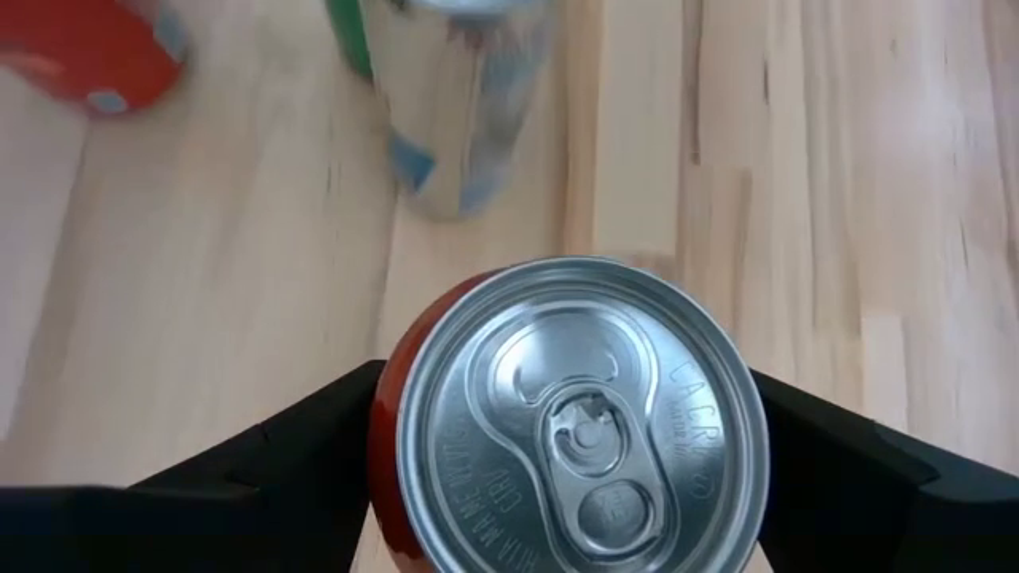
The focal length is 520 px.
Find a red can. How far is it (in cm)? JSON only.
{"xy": [97, 50], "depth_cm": 19.0}
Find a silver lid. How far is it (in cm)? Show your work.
Location: (581, 432)
Edges: (400, 415), (763, 415)
Apparent span = 763 - 400 = 363 px
Actual span ≈ 5.4 cm
Depth = focal length · actual span / apparent span = 520 · 5.4 / 363 = 7.7 cm
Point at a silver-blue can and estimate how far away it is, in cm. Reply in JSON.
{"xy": [457, 48], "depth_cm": 14.1}
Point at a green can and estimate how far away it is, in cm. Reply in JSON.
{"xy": [352, 37], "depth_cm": 21.3}
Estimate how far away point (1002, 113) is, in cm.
28.7
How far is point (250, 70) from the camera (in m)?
0.242
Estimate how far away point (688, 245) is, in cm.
25.1
